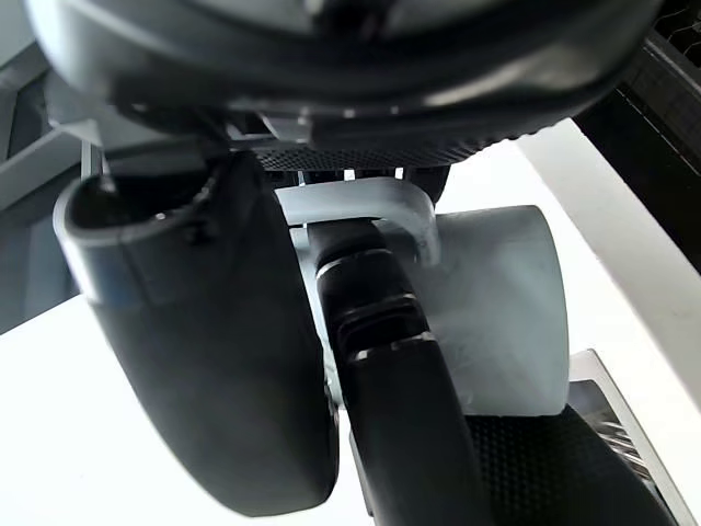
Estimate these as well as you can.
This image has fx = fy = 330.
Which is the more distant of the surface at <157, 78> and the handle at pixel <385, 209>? handle at pixel <385, 209>
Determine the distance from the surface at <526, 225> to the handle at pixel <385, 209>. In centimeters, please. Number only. 4.1
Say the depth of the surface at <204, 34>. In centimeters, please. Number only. 4.0
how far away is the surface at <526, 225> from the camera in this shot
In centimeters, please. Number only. 8.8
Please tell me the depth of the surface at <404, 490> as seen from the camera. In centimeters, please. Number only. 6.0
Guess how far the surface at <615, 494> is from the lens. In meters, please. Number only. 0.067
